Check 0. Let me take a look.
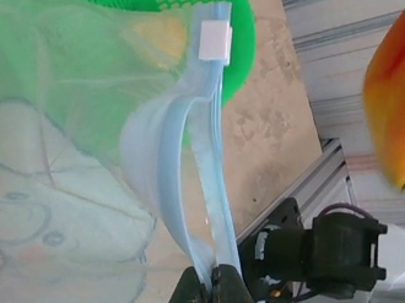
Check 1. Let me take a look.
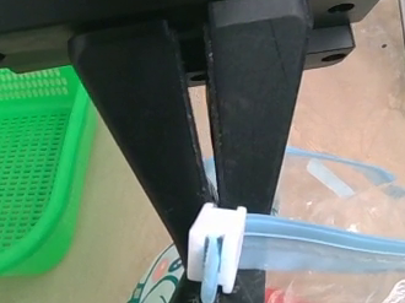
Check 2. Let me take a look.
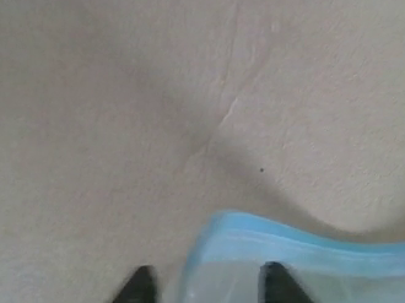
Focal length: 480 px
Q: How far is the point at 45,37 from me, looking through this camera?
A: 0.135 metres
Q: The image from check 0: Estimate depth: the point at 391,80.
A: 0.158 metres
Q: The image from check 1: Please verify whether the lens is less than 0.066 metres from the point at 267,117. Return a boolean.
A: False
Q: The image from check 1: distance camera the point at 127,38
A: 0.087 metres
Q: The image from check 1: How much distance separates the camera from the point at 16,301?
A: 0.424 metres
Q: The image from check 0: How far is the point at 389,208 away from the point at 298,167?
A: 0.233 metres
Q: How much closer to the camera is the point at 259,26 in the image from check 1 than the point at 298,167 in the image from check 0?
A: 0.625 metres
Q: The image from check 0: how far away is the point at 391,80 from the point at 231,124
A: 0.430 metres
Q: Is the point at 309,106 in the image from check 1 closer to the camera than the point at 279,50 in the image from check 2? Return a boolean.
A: False
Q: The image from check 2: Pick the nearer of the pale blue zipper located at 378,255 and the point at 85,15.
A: The point at 85,15
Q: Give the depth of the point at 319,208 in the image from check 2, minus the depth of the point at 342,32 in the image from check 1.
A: 0.052 metres
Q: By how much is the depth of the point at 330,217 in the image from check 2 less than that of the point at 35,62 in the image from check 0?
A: 0.157 metres
